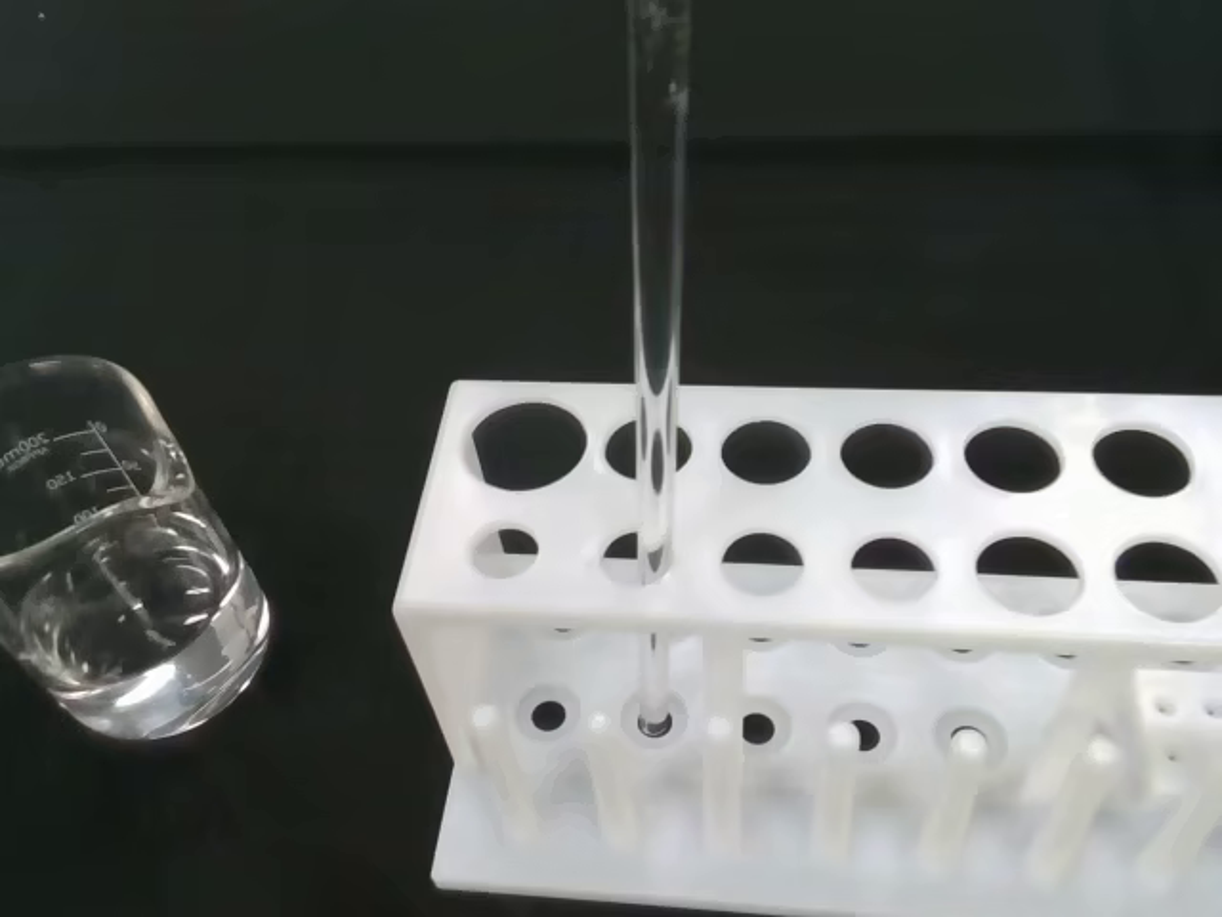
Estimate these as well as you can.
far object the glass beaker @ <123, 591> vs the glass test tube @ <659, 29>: The glass beaker
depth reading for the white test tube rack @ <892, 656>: 33.5 cm
